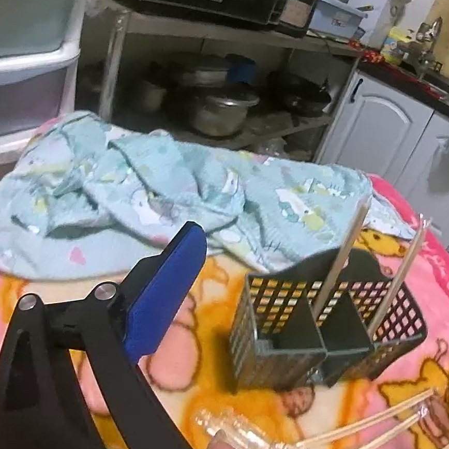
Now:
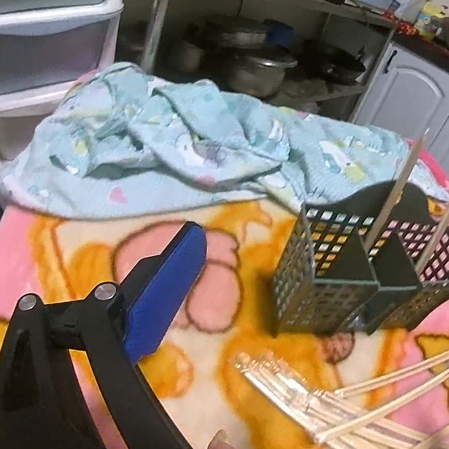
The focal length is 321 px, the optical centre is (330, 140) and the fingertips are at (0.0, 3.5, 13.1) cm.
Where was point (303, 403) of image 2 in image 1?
out of view
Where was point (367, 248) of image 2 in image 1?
[315, 313]
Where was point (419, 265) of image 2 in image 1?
[372, 326]
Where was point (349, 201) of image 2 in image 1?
[295, 268]
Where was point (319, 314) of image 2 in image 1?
[276, 371]
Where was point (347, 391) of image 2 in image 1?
[308, 443]
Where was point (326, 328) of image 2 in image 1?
[285, 383]
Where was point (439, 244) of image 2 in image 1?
[395, 299]
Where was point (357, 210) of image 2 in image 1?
[303, 276]
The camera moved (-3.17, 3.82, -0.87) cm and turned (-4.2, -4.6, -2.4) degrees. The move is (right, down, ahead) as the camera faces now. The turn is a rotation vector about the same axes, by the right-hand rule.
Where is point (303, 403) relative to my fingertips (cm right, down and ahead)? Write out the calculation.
In image 1: out of view, so can't triangulate
Depth ≈ 20.9 cm
Right of the camera ≈ -2.4 cm
Down from the camera ≈ 23.1 cm
From the fingertips = (right, down, depth) − fingertips = (-2.4, 23.1, 20.9) − (0.0, 3.5, 13.1) = (-2.4, 19.6, 7.8) cm
If I closed now, would that point be between the fingertips? no
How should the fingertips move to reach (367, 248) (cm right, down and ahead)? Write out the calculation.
In image 1: (315, 313)
Lens distortion: too large to triangulate
Depth ≈ 29.1 cm
Right of the camera ≈ 3.4 cm
Down from the camera ≈ 10.3 cm
From the fingertips = (right, down, depth) − fingertips = (3.4, 10.3, 29.1) − (0.0, 3.5, 13.1) = (3.4, 6.8, 16.0) cm
If I closed now, would that point be between the fingertips? no
